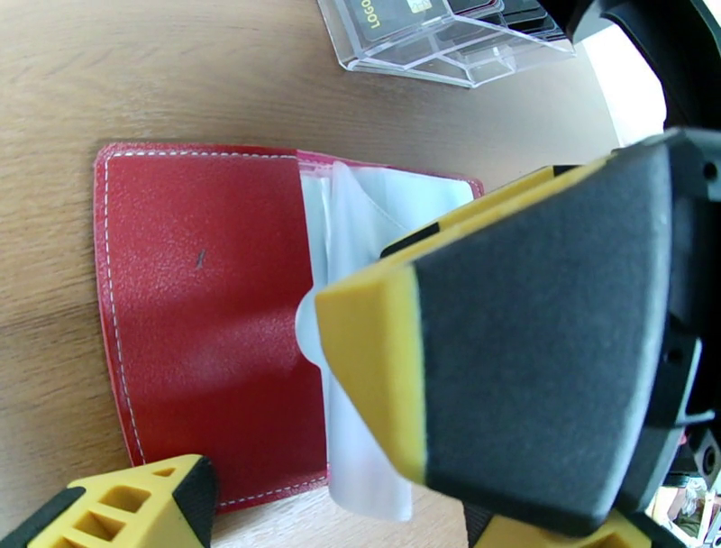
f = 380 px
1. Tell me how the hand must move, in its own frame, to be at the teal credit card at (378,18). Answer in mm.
right 11mm, up 120mm and forward 91mm
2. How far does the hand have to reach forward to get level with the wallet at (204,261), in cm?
around 2.8cm
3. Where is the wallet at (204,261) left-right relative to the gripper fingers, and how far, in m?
left 0.038m
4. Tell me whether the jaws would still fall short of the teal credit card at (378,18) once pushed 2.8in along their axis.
yes
